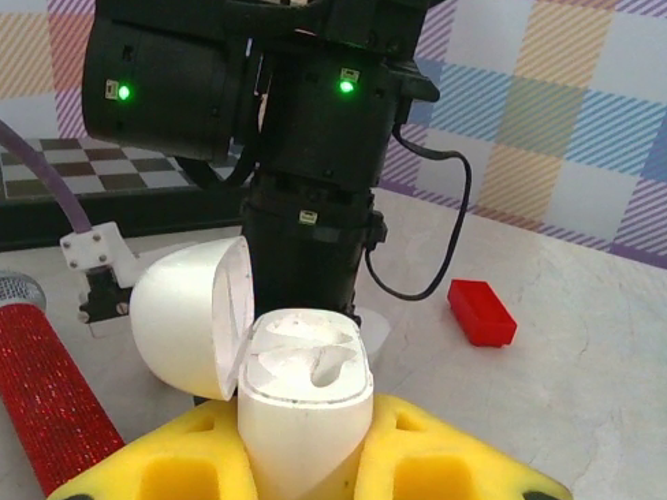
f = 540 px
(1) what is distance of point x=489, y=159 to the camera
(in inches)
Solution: 28.5 in.
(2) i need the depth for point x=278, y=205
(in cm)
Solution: 22.1 cm.
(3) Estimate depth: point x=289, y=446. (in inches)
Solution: 2.8 in.
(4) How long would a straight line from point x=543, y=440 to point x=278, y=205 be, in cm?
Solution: 23.8 cm.
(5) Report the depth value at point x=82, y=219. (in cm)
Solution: 22.0 cm.
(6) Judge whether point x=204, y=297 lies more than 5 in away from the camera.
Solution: No.
